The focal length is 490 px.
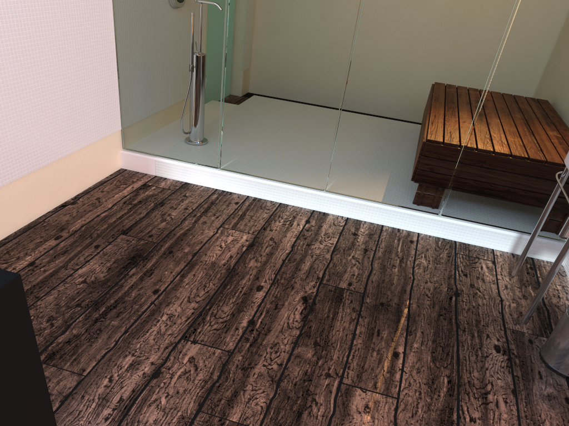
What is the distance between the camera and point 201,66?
2776 millimetres

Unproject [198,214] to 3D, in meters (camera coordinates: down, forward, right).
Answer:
(-0.10, 2.81, -0.49)

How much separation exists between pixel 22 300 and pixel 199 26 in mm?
2141

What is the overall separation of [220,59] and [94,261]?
129 centimetres

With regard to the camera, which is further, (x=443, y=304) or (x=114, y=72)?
(x=114, y=72)

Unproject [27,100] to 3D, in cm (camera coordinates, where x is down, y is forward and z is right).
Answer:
(-62, 231, -120)

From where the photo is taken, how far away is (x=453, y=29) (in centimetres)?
234

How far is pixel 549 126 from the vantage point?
7.96ft

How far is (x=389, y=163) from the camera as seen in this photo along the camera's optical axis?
108 inches

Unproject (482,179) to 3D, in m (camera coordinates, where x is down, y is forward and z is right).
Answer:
(-0.28, 2.65, 1.06)

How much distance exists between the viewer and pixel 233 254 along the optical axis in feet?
8.15

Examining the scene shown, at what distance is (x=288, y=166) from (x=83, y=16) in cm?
134

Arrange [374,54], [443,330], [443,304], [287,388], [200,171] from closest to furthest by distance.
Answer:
[287,388] → [443,330] → [443,304] → [374,54] → [200,171]

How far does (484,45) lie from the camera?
233 cm

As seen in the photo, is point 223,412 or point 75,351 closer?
point 223,412

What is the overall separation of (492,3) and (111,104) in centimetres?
213

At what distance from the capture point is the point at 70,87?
2.57m

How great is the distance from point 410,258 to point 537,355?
2.58 feet

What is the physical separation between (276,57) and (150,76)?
2.59ft

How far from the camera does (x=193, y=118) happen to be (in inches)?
116

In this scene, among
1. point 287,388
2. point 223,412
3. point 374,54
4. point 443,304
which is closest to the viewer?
point 223,412

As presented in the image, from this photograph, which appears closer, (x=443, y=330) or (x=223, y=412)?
(x=223, y=412)

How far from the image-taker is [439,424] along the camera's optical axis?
67.7 inches
